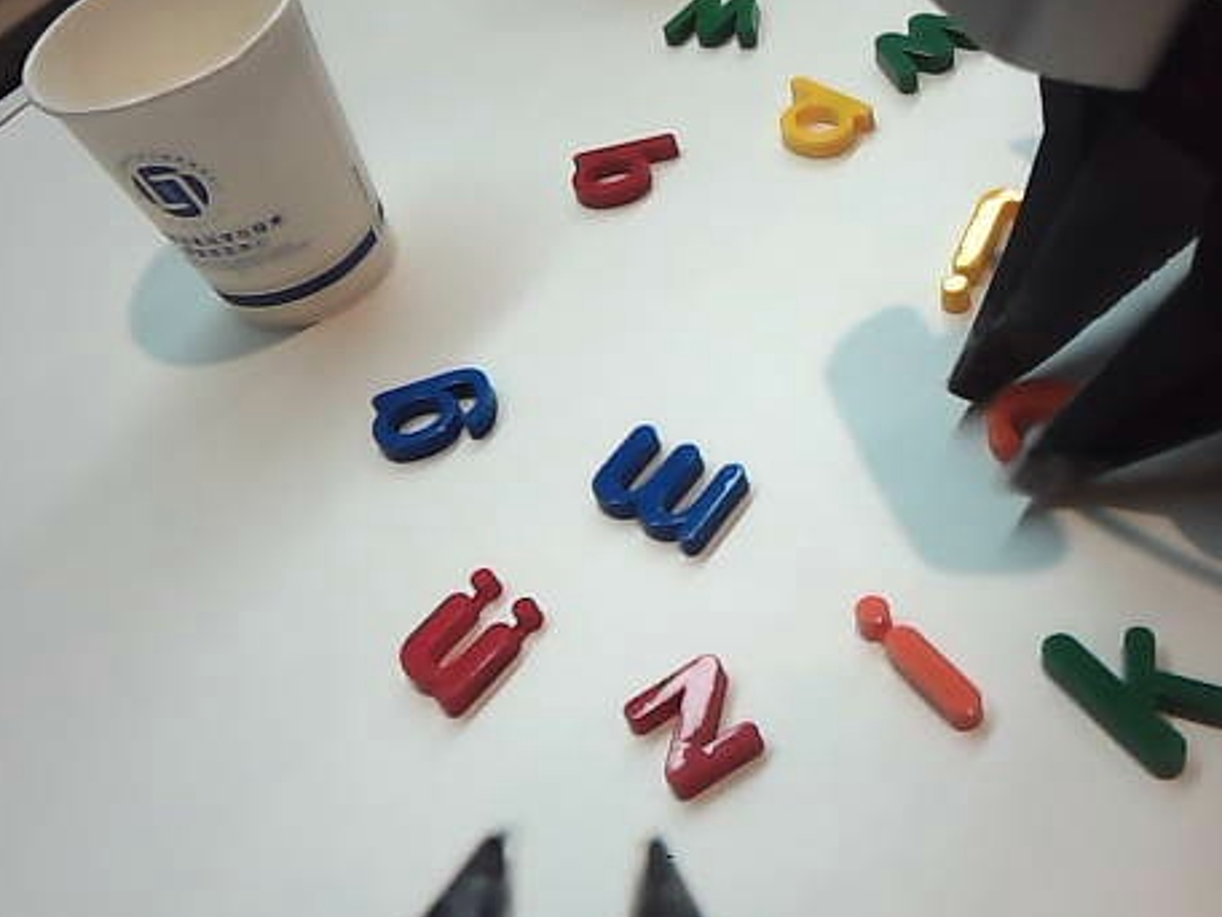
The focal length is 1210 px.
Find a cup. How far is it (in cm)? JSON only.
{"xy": [164, 100], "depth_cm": 28.5}
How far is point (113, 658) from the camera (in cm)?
28.8
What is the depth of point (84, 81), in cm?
32.4
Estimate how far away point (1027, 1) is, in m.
0.172
